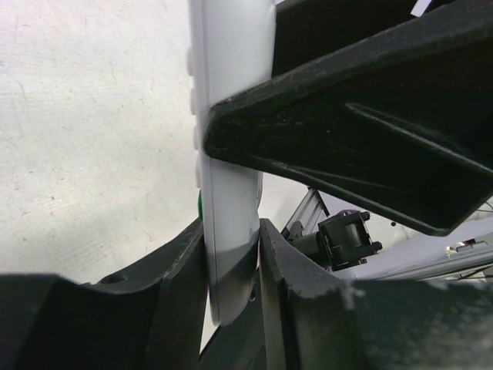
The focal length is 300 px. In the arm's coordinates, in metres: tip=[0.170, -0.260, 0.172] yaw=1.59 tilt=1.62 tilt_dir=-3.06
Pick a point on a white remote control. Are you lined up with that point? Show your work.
White remote control: at (233, 31)
Where the gripper would land, going straight down: (66, 300)
Error right in the image ≈ -0.072 m, ignoring height (the point only appears right of the landing spot because of the viewpoint)
Error up in the image ≈ -0.014 m, ignoring height (the point only appears above the landing spot because of the viewpoint)
Image right, in the arm's axes = (cos(yaw), sin(yaw)) = (cos(1.59), sin(1.59)) = (-0.019, 1.000)
Image up, in the arm's axes = (-sin(yaw), cos(yaw)) = (-1.000, -0.019)
Move = error right × image right + error up × image up = -0.072 × (-0.019, 1.000) + (-0.014) × (-1.000, -0.019) = (0.015, -0.072) m
New position = tip + move = (0.170, -0.260) + (0.015, -0.072) = (0.185, -0.332) m
Distance to move = √(0.015² + (-0.072)²) = 0.074 m
Lined up (within 0.02 m)? 0.074 ≥ 0.02, so no
